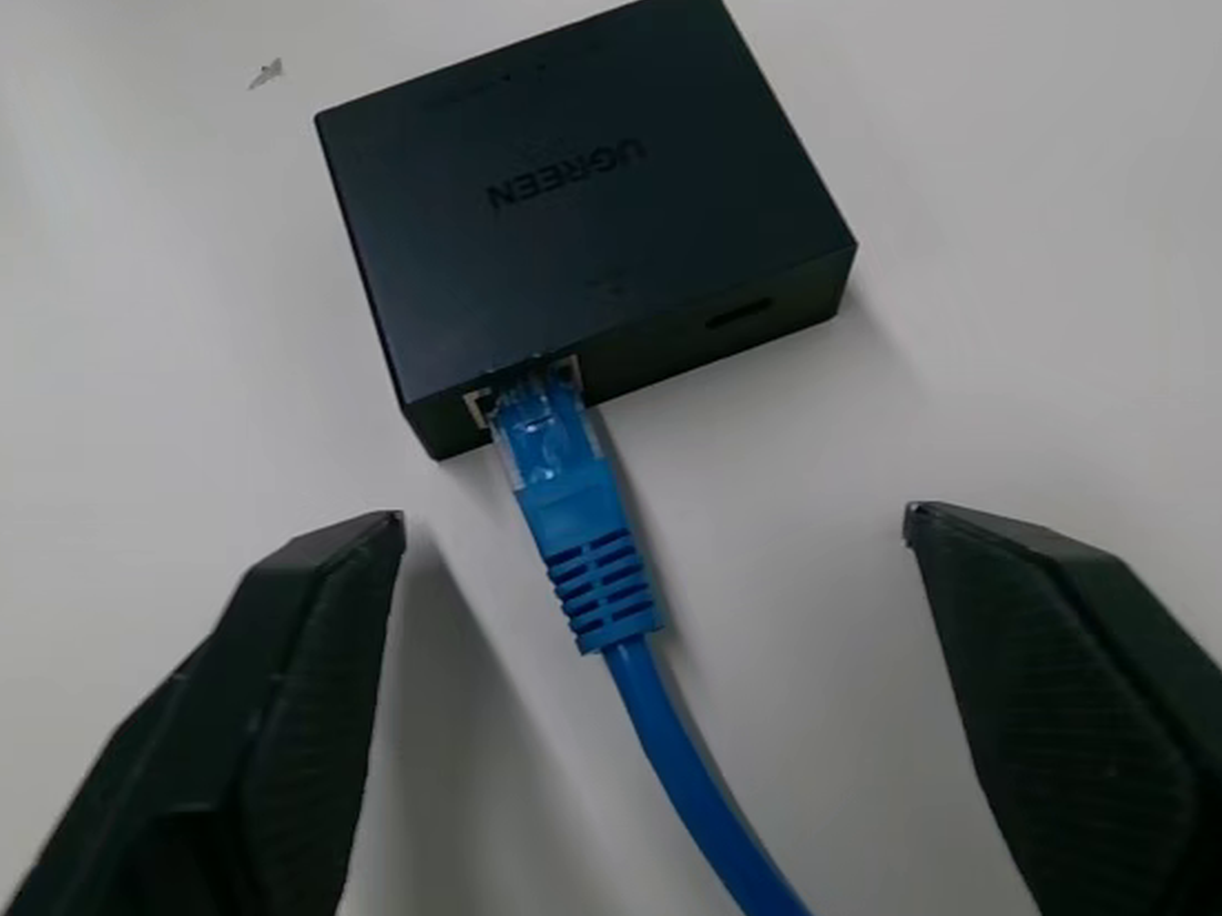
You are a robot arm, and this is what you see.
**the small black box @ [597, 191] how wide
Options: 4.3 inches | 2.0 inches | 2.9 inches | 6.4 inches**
2.0 inches

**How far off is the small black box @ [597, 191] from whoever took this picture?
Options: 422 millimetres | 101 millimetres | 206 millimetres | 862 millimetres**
101 millimetres

